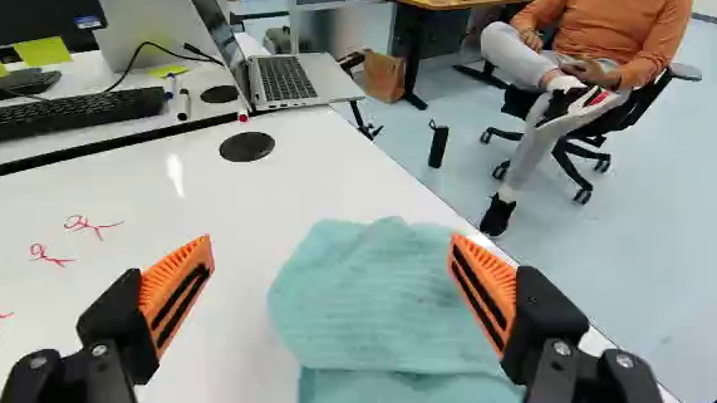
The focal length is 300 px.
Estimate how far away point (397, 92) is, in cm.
236.1
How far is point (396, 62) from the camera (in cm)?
219.4
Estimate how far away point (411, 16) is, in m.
2.236
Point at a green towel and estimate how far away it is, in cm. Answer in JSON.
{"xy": [403, 386], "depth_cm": 19.5}
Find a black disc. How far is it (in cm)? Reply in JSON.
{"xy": [246, 146], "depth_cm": 49.4}
